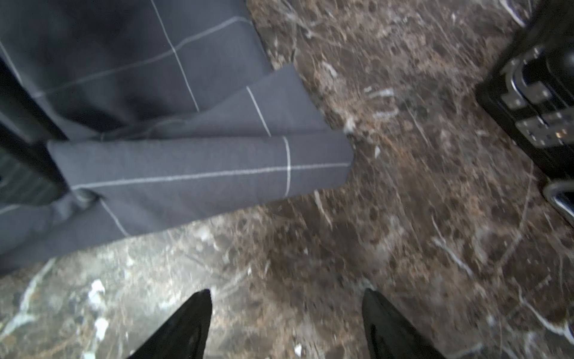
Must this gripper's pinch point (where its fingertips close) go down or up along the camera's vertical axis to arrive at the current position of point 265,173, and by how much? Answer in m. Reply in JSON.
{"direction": "up", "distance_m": 0.057}

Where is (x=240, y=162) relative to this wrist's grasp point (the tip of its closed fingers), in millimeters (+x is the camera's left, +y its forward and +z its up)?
(29, 34, 63)

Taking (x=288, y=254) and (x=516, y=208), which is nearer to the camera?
(x=288, y=254)

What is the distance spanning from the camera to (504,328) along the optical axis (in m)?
0.175

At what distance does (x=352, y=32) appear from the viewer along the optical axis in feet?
0.548

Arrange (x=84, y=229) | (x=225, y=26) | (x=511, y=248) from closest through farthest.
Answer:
(x=84, y=229)
(x=225, y=26)
(x=511, y=248)

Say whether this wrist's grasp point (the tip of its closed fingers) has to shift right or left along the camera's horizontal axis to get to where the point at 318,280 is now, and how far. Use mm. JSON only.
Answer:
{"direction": "right", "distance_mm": 26}

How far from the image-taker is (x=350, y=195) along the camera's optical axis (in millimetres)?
162

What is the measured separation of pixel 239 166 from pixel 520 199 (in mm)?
250

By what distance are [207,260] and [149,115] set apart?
0.105 meters

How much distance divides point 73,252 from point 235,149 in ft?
0.409

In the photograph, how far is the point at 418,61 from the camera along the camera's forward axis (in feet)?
0.571

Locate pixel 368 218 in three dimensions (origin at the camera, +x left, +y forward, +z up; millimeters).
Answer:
(-69, 163, -26)

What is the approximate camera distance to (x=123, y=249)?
14.0 centimetres

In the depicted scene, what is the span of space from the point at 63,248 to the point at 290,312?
0.520 ft

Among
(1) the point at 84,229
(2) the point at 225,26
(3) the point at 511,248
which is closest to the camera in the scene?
(1) the point at 84,229

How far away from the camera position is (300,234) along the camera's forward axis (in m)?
0.156

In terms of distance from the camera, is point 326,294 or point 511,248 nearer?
point 326,294

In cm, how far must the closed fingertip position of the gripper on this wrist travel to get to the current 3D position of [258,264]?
5.9

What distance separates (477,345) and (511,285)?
5.8 centimetres

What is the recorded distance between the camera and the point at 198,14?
5.89 inches

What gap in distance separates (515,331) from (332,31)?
0.289 meters

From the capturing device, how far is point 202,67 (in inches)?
5.84

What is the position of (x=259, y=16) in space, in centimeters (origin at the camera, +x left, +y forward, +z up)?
(1.9, 15.7, 12.1)

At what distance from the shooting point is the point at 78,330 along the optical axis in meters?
0.136

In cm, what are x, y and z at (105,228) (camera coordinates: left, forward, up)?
(11.5, 13.0, -2.7)

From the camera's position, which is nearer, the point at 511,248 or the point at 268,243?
the point at 268,243
